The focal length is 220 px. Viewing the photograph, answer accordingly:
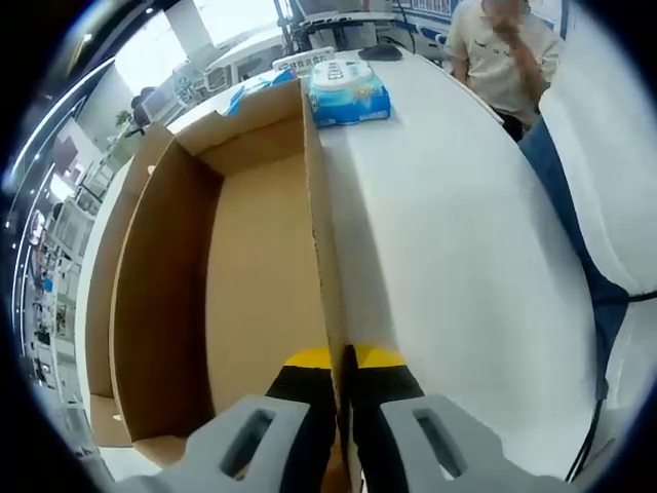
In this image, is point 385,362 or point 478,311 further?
point 478,311

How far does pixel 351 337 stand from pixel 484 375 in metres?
0.108

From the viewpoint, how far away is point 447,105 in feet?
0.782

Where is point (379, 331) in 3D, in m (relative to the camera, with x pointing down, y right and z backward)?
(0.059, 0.027, -0.144)

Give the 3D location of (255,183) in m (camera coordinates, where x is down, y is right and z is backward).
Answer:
(-0.073, -0.097, -0.223)

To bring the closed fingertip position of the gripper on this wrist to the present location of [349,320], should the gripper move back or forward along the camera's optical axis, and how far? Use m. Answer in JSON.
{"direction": "forward", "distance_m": 0.026}

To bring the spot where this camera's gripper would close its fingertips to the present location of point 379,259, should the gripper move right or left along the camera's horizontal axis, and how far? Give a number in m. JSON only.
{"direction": "right", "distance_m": 0.032}

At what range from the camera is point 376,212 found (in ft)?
0.600

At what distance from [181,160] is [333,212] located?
0.187 metres

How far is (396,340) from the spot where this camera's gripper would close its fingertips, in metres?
0.047

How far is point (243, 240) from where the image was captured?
0.192 meters

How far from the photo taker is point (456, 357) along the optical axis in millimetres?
125

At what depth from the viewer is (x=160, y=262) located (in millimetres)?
145

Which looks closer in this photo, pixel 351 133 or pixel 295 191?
pixel 295 191

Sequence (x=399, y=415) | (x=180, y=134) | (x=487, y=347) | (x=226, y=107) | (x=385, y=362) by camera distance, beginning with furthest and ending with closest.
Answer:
1. (x=226, y=107)
2. (x=180, y=134)
3. (x=487, y=347)
4. (x=385, y=362)
5. (x=399, y=415)

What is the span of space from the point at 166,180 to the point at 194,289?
117 mm

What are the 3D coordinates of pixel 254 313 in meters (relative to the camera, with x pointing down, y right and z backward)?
(0.053, -0.071, -0.161)

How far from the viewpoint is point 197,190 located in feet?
0.680

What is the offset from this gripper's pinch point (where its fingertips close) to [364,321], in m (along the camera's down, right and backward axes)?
(0.002, 0.020, -0.024)

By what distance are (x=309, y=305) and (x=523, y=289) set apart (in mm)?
179

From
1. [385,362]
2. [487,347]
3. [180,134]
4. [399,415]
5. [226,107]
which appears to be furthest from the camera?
[226,107]

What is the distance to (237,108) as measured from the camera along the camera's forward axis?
16.3 cm

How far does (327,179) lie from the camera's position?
8.15 inches

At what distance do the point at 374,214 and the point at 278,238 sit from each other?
8.6 cm

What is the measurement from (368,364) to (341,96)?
254 mm

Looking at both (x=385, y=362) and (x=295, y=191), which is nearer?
(x=385, y=362)

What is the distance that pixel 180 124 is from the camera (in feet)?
1.376
